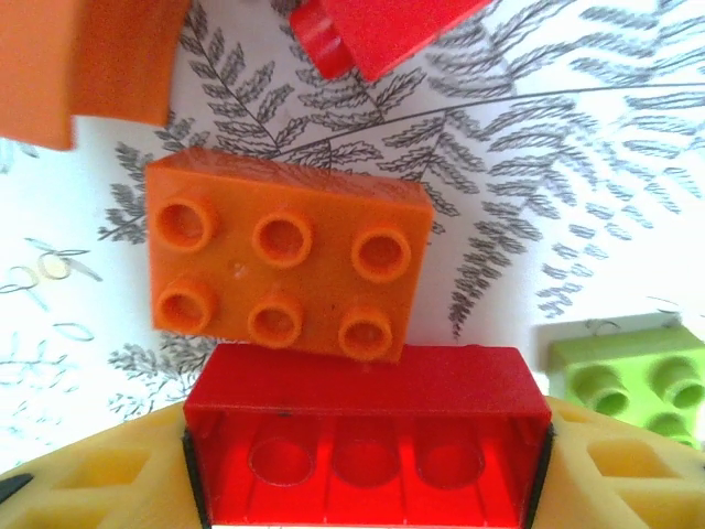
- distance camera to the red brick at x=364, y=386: 79 mm
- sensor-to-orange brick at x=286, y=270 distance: 74 mm
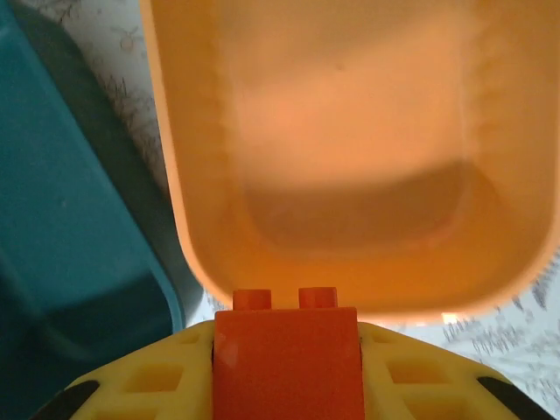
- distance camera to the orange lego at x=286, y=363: 66 mm
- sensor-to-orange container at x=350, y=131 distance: 199 mm
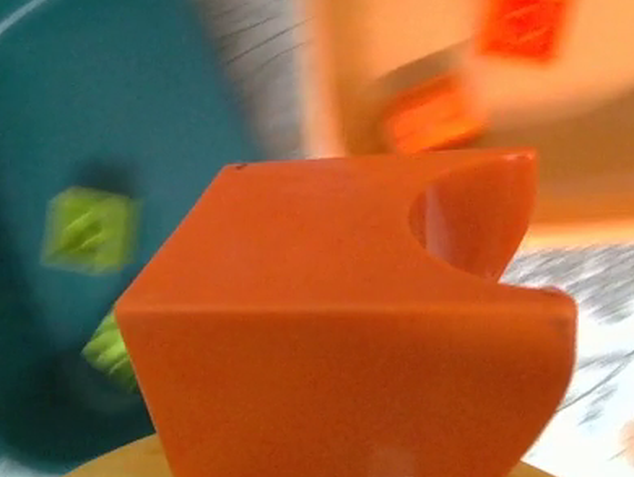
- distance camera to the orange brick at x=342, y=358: 59 mm
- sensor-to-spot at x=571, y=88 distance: 261 mm
